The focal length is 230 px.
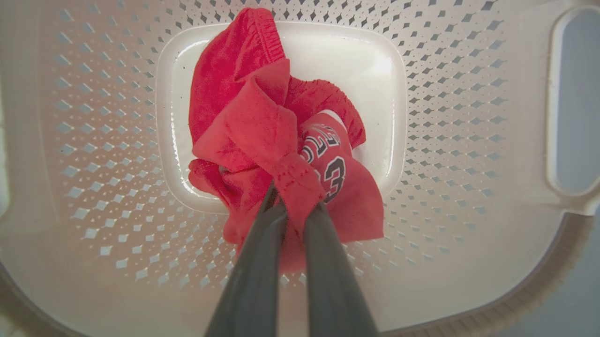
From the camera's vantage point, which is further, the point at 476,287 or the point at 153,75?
the point at 153,75

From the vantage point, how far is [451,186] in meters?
0.206

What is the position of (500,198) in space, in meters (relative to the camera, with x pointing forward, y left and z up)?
(0.166, -0.149, -0.027)

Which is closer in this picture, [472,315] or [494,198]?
[472,315]

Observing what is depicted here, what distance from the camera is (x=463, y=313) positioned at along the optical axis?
123 mm

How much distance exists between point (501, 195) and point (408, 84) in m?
0.145

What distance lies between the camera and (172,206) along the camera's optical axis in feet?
0.664

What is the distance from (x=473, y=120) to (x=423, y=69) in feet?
0.249

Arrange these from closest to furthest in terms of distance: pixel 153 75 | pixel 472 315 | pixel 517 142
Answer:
pixel 472 315
pixel 517 142
pixel 153 75

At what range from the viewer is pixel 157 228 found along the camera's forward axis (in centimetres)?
17.6

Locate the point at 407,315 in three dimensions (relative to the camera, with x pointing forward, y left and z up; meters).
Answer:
(0.127, -0.061, -0.087)

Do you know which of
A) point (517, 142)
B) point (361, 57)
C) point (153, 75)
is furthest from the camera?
point (361, 57)

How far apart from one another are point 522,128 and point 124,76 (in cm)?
29.2

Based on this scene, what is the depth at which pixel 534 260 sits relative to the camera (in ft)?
0.422

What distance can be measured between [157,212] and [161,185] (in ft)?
0.098

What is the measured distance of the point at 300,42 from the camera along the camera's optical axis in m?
0.246

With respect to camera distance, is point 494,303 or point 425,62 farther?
point 425,62

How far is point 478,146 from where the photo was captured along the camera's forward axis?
0.186 m

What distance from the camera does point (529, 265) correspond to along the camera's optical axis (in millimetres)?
129

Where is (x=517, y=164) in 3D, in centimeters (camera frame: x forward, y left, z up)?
(15.8, -15.5, -0.2)

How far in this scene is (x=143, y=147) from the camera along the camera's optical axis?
19.3cm

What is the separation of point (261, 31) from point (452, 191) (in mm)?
228

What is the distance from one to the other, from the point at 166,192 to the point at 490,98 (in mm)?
283
